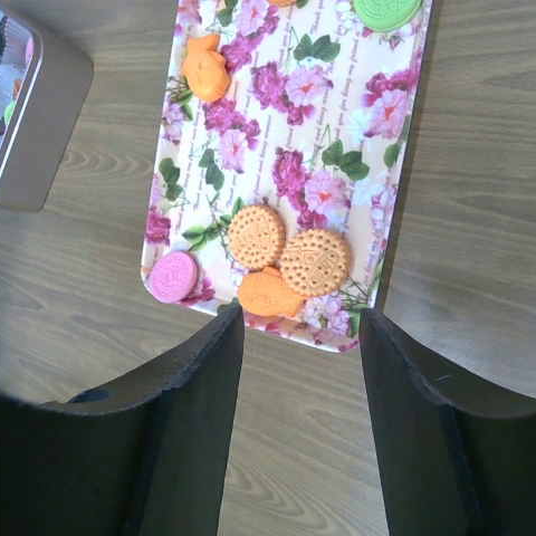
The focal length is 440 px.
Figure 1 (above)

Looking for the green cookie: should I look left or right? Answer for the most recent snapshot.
Right.
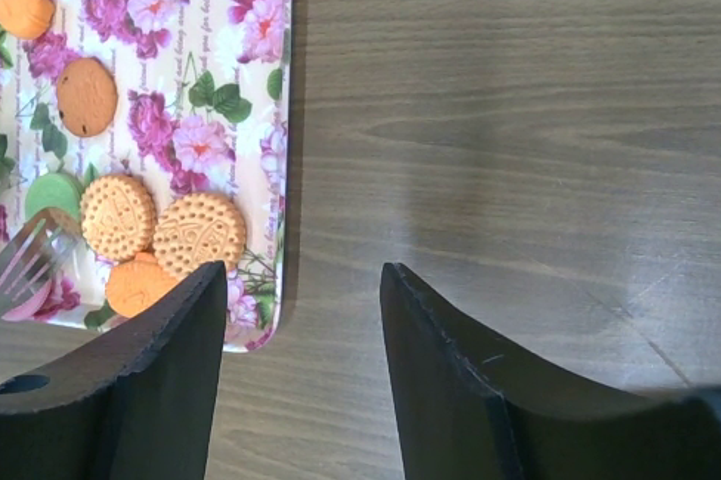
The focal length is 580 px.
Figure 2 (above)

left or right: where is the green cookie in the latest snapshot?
Left.
